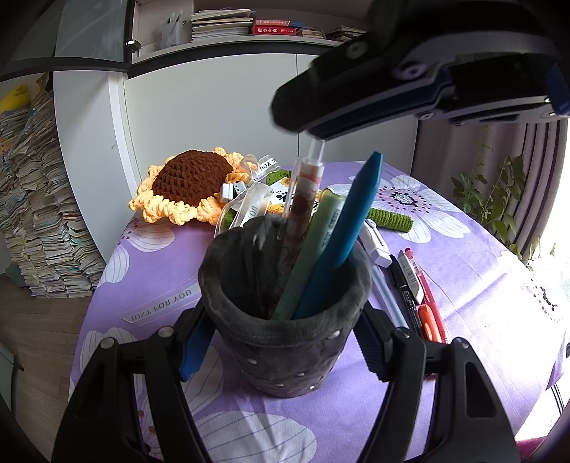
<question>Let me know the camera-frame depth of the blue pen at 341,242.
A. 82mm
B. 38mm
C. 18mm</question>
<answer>A</answer>
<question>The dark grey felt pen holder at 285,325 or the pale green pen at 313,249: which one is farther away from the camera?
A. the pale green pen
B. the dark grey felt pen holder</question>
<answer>A</answer>
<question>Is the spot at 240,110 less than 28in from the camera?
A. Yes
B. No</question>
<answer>A</answer>
